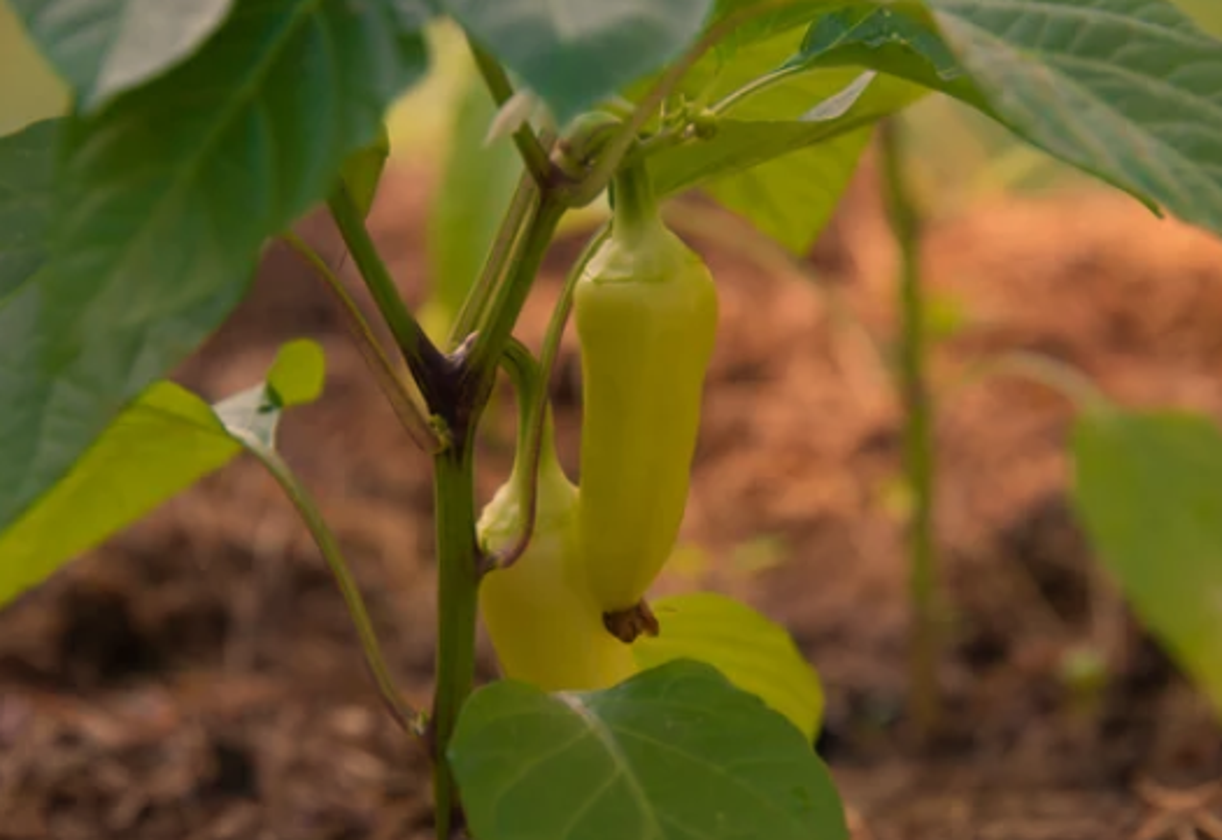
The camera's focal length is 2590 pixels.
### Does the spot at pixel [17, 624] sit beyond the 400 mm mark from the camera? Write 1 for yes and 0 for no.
1

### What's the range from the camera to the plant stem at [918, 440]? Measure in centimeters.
The camera is 85.9 cm from the plant stem at [918, 440].

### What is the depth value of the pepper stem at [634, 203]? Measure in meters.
Close to 0.509 m.

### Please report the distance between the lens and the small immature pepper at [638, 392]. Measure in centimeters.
It's roughly 51.3 cm from the lens.

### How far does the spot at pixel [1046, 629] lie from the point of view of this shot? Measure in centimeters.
It's roughly 96.3 cm from the lens.

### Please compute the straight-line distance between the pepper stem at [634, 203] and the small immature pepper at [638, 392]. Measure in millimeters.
About 37 mm apart.

